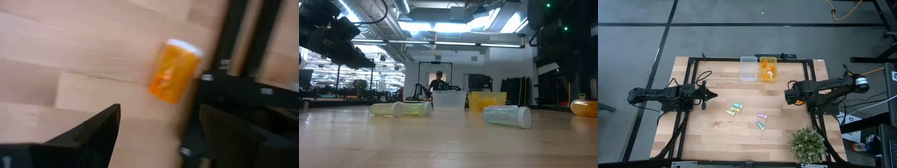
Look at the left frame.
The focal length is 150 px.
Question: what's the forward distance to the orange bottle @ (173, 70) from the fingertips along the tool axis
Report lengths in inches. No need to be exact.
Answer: Something like 3 in.

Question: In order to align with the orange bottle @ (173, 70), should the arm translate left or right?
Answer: The answer is right.

